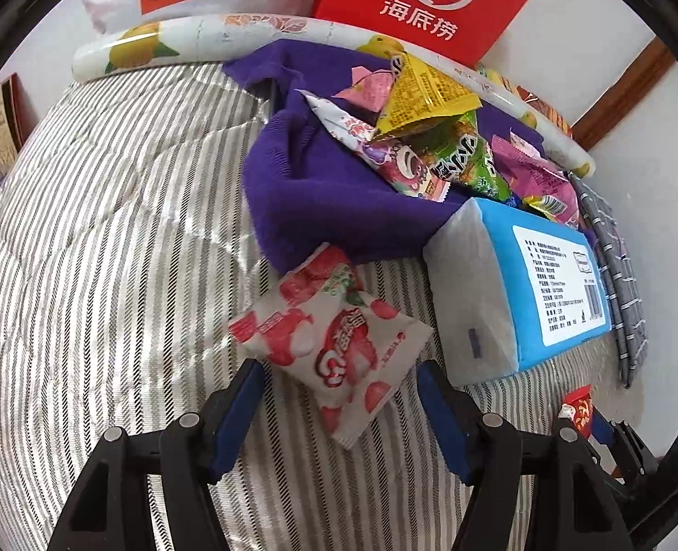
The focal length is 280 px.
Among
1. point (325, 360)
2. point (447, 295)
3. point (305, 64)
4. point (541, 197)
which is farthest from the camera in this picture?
point (305, 64)

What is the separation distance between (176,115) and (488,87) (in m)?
0.348

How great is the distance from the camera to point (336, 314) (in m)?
0.118

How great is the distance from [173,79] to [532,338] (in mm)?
332

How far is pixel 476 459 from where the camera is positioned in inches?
2.33

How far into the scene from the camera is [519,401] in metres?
0.153

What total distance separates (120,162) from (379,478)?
0.808ft

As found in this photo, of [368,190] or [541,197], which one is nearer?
[368,190]

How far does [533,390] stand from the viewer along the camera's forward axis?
16.1 cm

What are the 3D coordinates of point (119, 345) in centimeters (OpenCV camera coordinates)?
(-10.5, 3.2, 10.2)

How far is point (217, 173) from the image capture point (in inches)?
6.18

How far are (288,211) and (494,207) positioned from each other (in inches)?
4.03

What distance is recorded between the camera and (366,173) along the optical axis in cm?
18.0

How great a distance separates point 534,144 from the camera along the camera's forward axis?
0.908 ft

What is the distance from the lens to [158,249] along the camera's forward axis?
0.125m

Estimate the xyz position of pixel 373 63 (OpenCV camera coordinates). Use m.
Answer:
(0.034, -0.215, 0.223)

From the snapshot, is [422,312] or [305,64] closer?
[422,312]

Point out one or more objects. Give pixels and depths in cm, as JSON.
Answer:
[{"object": "pink-and-white strawberry packet", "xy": [332, 336], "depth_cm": 11.4}, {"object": "grey-and-white striped quilt", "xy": [116, 230], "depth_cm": 12.1}]
